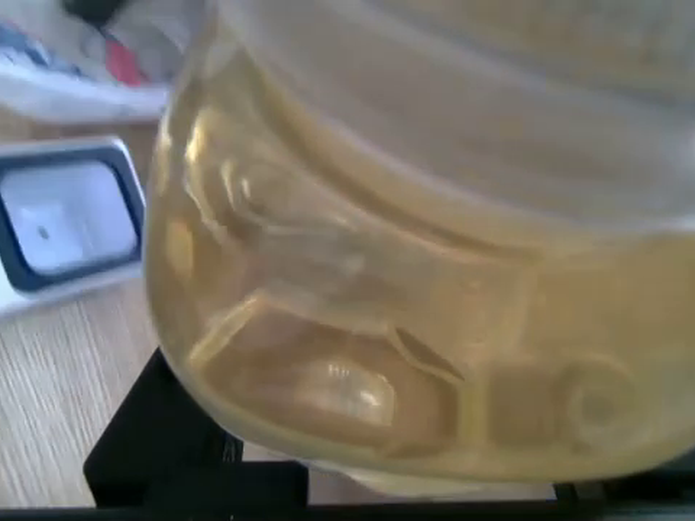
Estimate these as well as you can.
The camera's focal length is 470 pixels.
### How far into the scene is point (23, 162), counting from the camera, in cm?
27.5 cm

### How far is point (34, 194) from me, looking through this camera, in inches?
10.8 in

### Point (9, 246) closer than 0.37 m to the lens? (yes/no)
yes

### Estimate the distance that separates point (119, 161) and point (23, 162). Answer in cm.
6.0 cm

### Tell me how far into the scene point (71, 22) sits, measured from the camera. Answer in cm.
37.4 cm

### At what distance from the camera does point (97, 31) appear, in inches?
15.3 in

